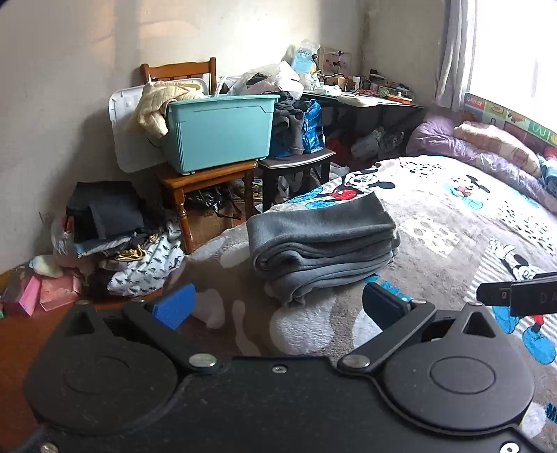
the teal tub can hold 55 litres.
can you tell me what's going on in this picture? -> a gripper is in front of a bed with a cartoon-print cover and a folded grey cloth on it, in a cluttered room with a teal tub on a wooden chair and a messy desk behind.
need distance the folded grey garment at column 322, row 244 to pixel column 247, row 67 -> 129.2 centimetres
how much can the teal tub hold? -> the teal tub can hold 55 litres.
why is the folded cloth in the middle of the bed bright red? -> it isn't red, the folded cloth on the bed is grey.
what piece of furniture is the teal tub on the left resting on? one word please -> chair
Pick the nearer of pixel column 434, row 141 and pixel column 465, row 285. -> pixel column 465, row 285
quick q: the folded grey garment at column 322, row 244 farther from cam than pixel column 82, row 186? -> no
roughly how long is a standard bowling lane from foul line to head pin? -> about 18 metres (60 feet)
